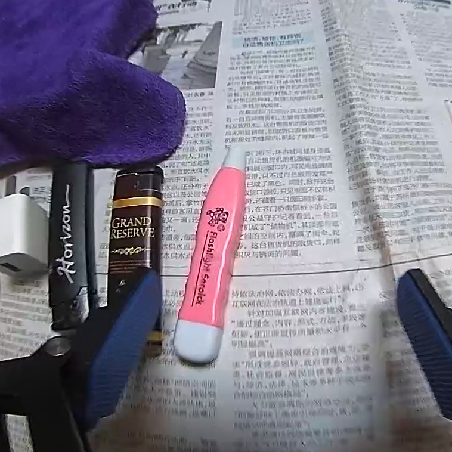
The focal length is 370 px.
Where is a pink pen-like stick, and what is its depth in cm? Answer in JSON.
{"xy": [200, 327], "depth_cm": 11.8}
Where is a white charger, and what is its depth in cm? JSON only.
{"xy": [18, 225], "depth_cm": 12.3}
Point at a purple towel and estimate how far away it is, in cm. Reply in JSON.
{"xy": [11, 69], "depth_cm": 20.0}
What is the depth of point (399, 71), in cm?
18.8
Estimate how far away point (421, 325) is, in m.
0.090
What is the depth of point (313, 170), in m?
0.160
